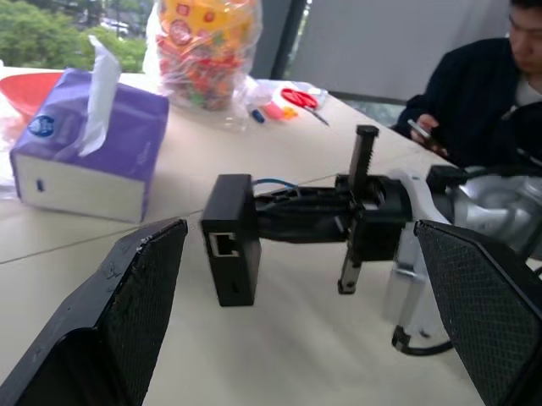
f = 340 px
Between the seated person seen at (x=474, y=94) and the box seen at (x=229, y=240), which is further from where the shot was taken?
the seated person
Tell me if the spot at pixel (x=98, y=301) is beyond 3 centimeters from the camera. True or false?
true
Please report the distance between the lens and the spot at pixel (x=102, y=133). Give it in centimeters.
approx. 23.8 centimeters
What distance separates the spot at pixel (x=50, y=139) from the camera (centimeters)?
approx. 23.2 centimeters
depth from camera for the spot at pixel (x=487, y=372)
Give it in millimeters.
approx. 68 millimeters
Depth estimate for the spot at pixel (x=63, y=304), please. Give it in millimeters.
approx. 61 millimeters
